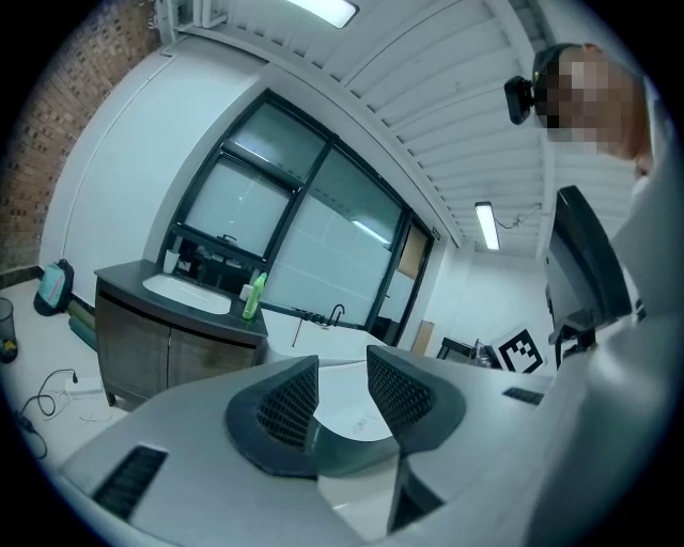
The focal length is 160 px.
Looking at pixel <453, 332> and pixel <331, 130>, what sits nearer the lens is pixel <331, 130>.
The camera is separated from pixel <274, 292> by one hundred fifty-eight centimetres.
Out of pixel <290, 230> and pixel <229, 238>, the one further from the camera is pixel <290, 230>.
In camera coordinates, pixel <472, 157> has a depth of one hundred thirty-one centimetres.
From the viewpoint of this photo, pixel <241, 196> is one hundred twenty-five centimetres away.
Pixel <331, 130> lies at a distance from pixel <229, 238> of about one hundred sixty-two centimetres.
